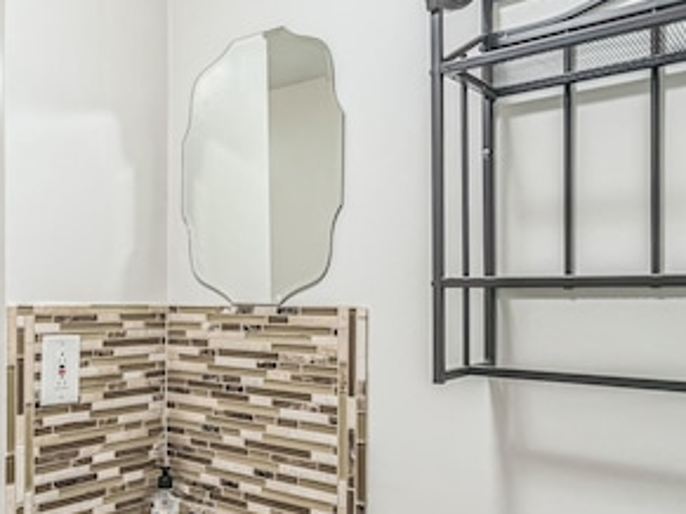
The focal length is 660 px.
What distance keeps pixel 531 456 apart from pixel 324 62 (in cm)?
79

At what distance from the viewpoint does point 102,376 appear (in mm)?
1306

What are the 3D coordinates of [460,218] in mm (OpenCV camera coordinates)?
(182, -61, 1146)

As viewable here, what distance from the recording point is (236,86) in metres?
1.41

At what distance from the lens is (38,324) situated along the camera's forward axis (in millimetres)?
1177

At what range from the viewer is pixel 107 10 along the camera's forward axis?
1378 mm

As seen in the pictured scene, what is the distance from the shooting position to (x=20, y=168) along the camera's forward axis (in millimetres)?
1172

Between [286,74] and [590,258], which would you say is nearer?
[590,258]

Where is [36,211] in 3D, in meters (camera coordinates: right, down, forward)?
(-0.60, -0.09, 1.20)

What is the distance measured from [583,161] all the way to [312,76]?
53cm

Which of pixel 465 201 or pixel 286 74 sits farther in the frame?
pixel 286 74

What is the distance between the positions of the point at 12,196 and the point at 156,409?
0.57m

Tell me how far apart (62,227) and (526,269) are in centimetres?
86

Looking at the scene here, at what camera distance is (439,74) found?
1.04 m

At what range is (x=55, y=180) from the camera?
48.7 inches

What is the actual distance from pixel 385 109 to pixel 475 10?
0.21 metres

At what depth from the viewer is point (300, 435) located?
1.28 meters

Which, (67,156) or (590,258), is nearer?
(590,258)

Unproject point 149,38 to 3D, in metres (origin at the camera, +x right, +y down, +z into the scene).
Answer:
(-0.45, -0.50, 1.48)

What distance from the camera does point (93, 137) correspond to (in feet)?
4.34

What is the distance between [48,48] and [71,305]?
0.51m
